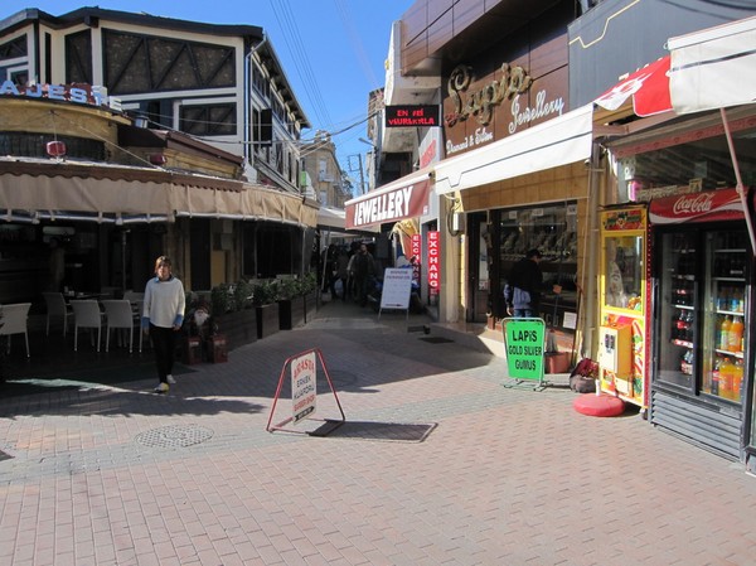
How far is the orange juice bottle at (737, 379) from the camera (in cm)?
506.2
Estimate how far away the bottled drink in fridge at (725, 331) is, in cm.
519.9
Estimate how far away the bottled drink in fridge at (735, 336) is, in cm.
509.4
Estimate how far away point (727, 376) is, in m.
5.16
